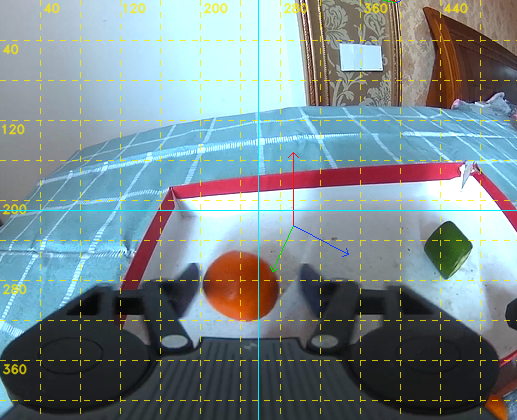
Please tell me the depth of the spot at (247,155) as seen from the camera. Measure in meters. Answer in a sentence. The spot at (247,155) sits about 0.342 metres away.
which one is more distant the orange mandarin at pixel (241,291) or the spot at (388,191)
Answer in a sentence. My answer is the spot at (388,191).
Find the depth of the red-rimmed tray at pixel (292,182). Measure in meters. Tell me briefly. Looks like 0.222 metres.
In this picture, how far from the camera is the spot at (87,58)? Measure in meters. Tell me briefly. Depth: 0.506 metres.
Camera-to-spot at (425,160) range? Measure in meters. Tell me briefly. About 0.286 metres.
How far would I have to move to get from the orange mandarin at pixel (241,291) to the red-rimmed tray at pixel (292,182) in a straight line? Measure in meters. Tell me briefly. Roughly 0.126 metres.
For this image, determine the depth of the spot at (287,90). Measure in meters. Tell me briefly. Roughly 0.736 metres from the viewpoint.
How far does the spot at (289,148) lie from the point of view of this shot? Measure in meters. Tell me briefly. Roughly 0.346 metres from the viewpoint.
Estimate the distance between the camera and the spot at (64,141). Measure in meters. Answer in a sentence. That's 0.610 metres.
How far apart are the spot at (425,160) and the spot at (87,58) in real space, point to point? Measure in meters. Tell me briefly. About 0.821 metres.
